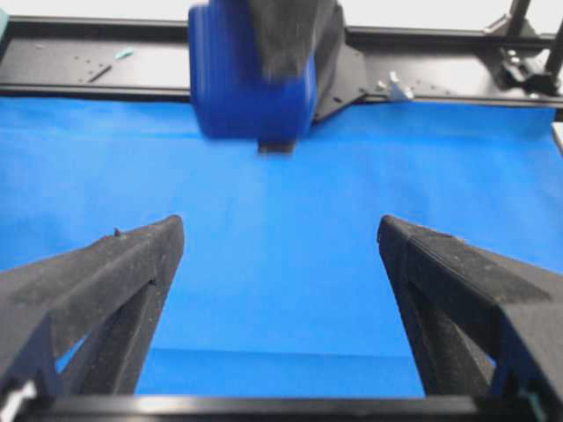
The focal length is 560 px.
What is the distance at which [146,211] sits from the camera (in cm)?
54.8

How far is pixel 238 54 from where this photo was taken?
7.99 inches

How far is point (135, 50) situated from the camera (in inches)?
30.09

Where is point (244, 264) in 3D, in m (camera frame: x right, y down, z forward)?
(-0.025, 0.051, 0.506)

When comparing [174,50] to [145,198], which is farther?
[174,50]

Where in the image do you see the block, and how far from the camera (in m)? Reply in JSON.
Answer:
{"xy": [251, 74], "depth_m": 0.202}

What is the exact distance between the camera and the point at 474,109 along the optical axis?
642 millimetres

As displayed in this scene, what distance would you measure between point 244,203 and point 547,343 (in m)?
0.478

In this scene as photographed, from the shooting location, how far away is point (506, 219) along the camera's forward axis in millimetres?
552

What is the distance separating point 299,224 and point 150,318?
403mm

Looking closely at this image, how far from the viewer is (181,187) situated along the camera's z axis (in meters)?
0.572

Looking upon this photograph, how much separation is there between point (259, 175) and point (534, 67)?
0.414 m

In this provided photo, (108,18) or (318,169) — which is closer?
(318,169)

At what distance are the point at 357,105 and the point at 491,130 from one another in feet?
0.509

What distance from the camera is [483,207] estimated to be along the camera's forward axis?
1.849 ft

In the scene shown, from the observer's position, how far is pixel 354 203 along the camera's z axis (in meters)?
0.562

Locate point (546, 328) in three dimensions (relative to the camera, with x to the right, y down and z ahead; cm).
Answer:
(4.3, 1.9, 8.8)

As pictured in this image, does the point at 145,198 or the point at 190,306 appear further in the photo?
the point at 145,198
